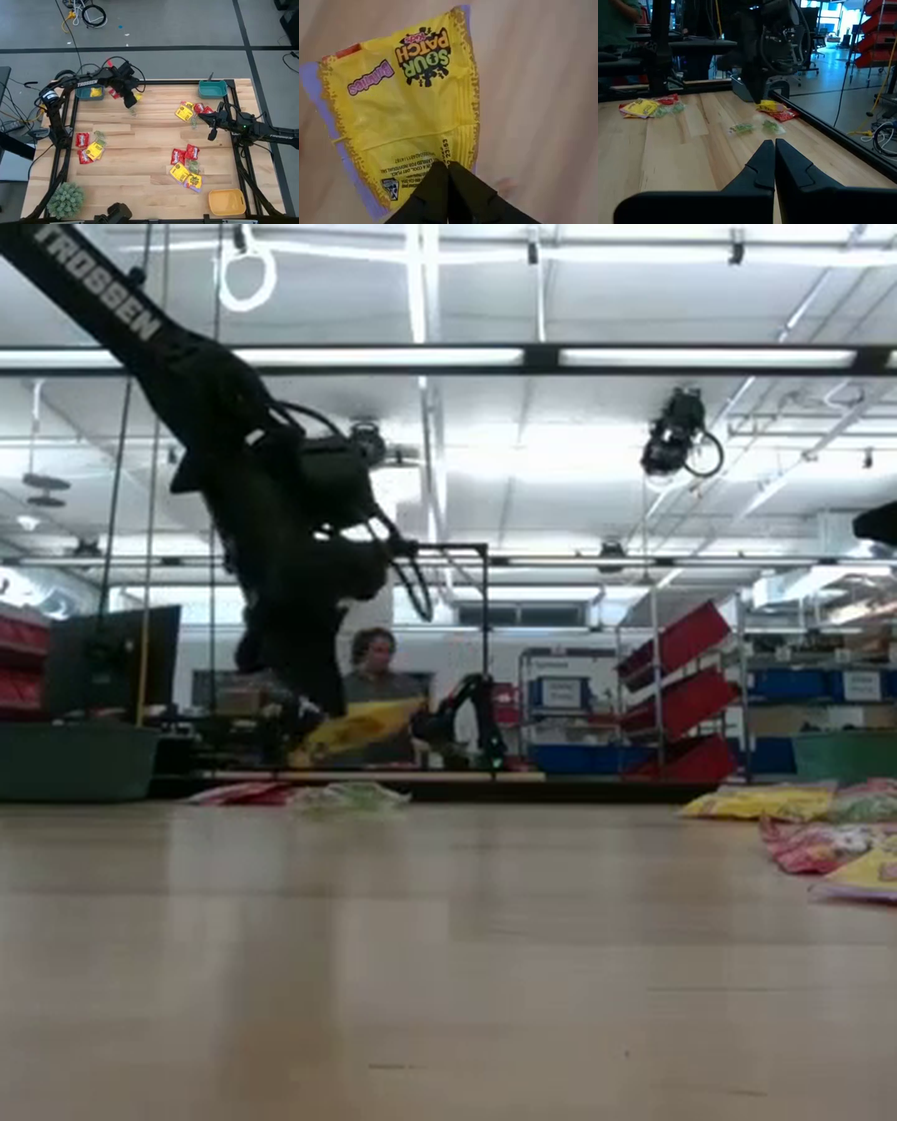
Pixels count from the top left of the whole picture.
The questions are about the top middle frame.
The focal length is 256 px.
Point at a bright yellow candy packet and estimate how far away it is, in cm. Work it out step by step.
Location: (400, 96)
Edges: (336, 144), (478, 88)
Size in the image = sqrt((478 - 336)^2 + (144 - 88)^2) = 153 px
Actual size ≈ 6.7 cm
Depth = focal length * actual size / size in the image = 256 * 6.7 / 153 = 11.2 cm
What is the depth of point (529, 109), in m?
0.190
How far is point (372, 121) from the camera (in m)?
0.112
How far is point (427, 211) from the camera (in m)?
0.065
